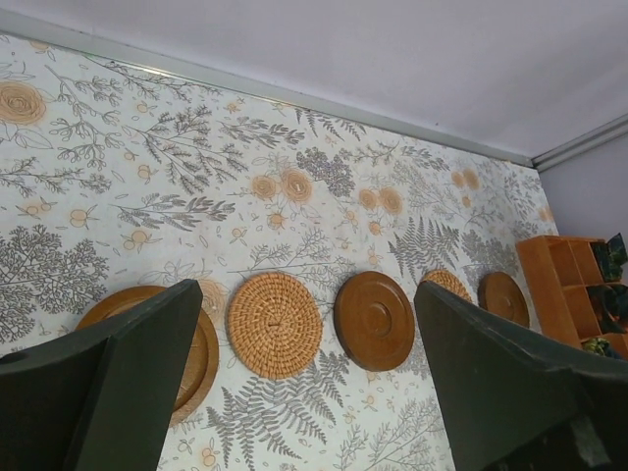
The woven coaster at (275, 324) appears at a camera distance of 36 cm.
The spot at pixel (111, 393) appears at a camera distance of 9 cm.
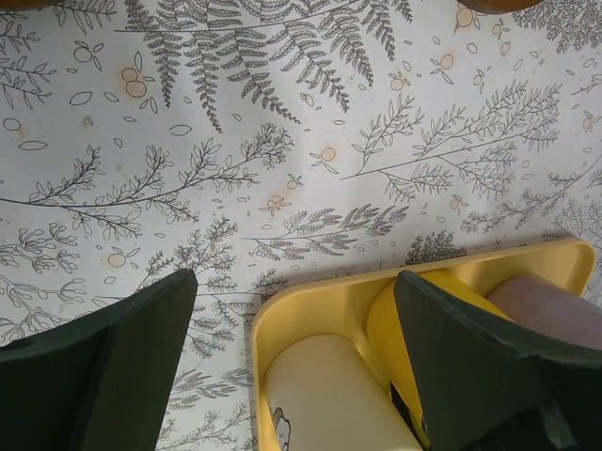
The floral tablecloth at (282, 141) appears at a camera distance of 20 cm.
The spot at pixel (173, 76) appears at a camera distance of 17 cm.
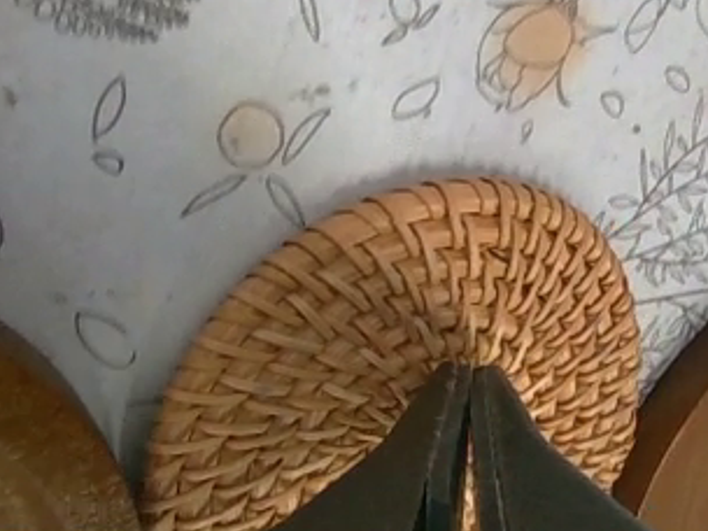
The woven coaster at (401, 343) appears at a camera distance of 14 cm.
The spot at pixel (278, 75) appears at a camera distance of 12 cm.
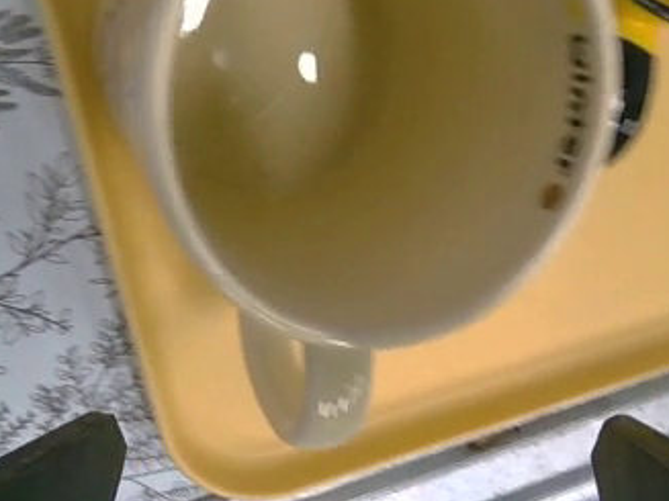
The cream cup at (352, 101) appears at a camera distance of 22 cm.
The spot at pixel (25, 383) appears at a camera distance of 22 cm.
